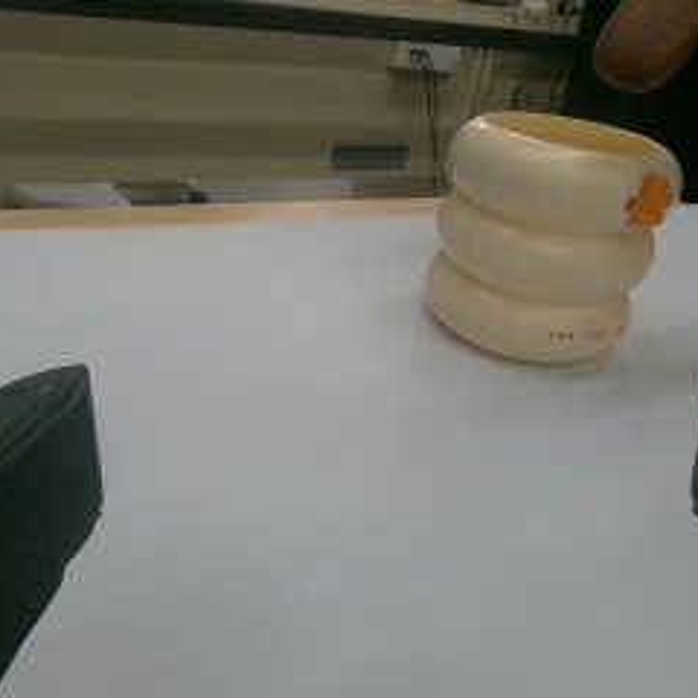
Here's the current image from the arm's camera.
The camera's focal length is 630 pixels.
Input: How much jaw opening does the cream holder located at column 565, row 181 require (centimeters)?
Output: Maybe 9.7 centimeters.
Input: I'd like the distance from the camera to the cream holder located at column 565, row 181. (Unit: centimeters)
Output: 25.1 centimeters, roughly.
